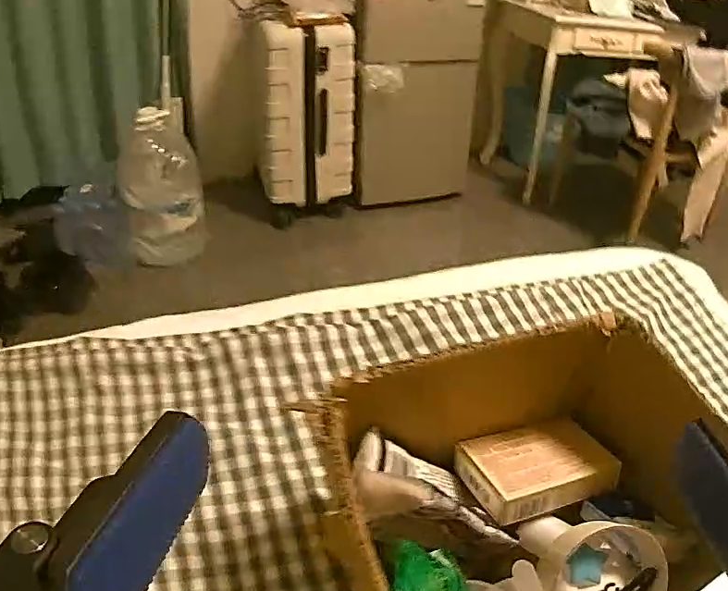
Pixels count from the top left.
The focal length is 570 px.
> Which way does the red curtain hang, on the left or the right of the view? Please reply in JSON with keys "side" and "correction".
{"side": "left", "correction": "The curtain is green, not red."}
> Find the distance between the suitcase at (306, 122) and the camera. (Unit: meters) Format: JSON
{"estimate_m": 1.65}
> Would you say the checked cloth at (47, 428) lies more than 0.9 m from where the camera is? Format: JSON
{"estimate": false}
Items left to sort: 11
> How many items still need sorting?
There are 11 items left to sort.
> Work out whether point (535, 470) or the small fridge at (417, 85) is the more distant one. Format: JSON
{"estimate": "small fridge at (417, 85)"}
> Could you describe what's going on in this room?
An open gripper with blue pads hovers over a checked bed cover, where an open cardboard box holds a smaller box and assorted odds and ends. Behind the bed are a green curtain, a large clear plastic bottle, a pale suitcase and a small fridge. To the right, clothes are draped over a wooden chair beside a light-coloured table.
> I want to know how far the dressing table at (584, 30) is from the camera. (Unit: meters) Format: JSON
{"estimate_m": 1.64}
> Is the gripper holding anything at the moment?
No, its jaws are open and nothing is held between them.
